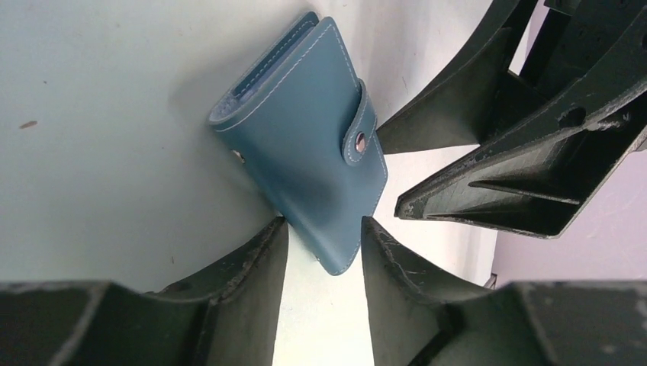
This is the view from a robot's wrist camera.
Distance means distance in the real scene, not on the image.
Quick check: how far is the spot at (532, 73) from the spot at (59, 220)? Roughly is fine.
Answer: 22 centimetres
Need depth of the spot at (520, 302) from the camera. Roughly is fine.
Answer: 3 centimetres
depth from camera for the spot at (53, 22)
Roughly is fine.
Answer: 8 centimetres
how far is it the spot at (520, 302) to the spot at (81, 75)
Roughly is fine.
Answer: 11 centimetres
